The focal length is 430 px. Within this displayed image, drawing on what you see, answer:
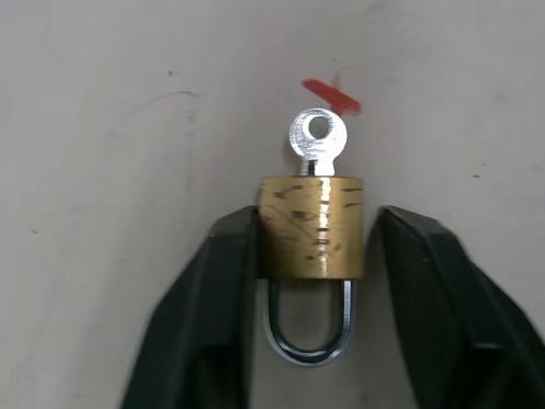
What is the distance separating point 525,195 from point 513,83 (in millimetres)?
29

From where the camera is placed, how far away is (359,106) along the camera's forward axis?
0.104 metres

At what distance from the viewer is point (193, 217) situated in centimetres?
10.1

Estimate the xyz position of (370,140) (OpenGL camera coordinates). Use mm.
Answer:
(23, 15, -101)

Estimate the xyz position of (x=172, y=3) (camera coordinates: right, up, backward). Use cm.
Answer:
(-2.7, 5.4, -11.6)

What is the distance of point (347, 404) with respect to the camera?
0.089 m

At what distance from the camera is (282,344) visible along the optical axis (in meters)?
0.093

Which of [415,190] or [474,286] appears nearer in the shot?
[474,286]

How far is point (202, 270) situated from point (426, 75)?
72 mm

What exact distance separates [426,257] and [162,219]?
0.194 ft

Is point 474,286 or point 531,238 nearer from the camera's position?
point 474,286

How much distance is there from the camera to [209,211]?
0.101 meters

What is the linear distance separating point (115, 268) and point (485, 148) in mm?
91

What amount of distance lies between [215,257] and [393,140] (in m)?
0.049

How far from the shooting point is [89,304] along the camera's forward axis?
0.335ft

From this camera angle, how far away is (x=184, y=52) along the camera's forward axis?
0.370 feet

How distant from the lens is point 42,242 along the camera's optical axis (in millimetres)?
106

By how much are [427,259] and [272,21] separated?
0.236ft

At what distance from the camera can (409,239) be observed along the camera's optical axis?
0.091 meters

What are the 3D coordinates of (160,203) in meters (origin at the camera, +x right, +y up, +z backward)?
(-0.027, 0.000, -0.104)
